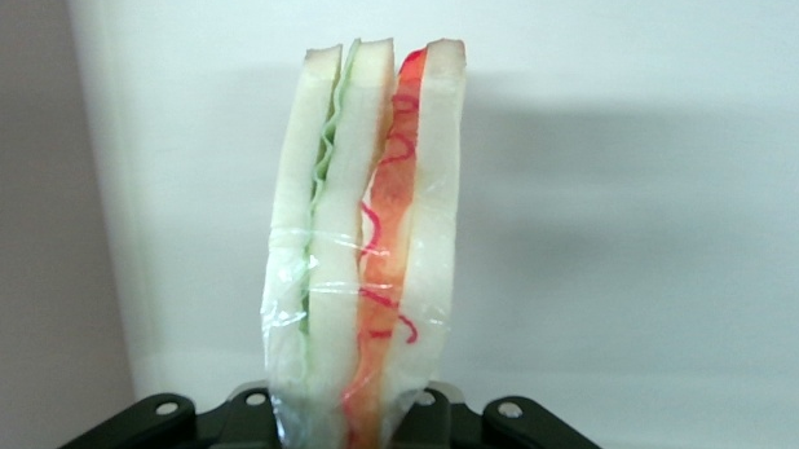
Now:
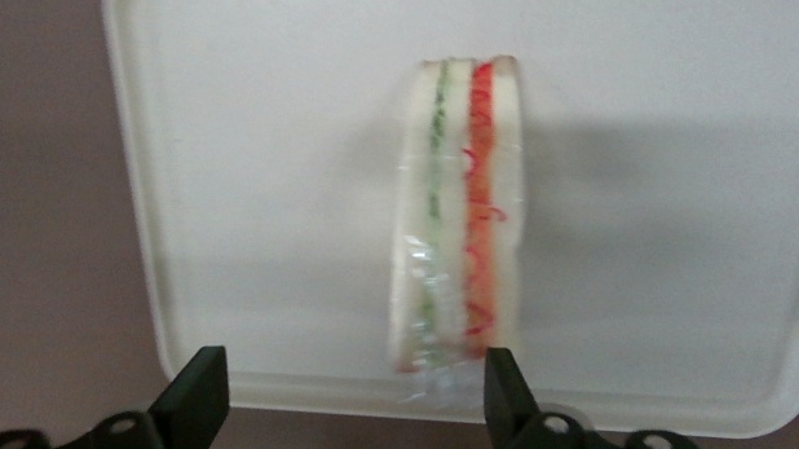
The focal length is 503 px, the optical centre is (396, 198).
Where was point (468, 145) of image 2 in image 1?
moved
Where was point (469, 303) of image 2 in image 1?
moved
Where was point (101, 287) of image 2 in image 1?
[98, 307]
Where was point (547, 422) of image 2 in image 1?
on the gripper
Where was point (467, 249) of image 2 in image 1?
moved
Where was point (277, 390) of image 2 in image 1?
hidden
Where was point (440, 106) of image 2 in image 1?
moved
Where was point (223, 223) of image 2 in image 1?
[238, 243]
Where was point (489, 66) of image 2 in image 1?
moved
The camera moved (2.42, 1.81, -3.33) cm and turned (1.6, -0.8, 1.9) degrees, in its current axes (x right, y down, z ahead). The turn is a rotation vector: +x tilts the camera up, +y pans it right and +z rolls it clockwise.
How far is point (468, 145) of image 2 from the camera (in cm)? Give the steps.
In image 1: it moved, so can't triangulate
Estimated depth ≈ 20.9 cm
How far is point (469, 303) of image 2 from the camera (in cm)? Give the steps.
In image 1: it moved, so can't triangulate
Estimated depth ≈ 19.9 cm
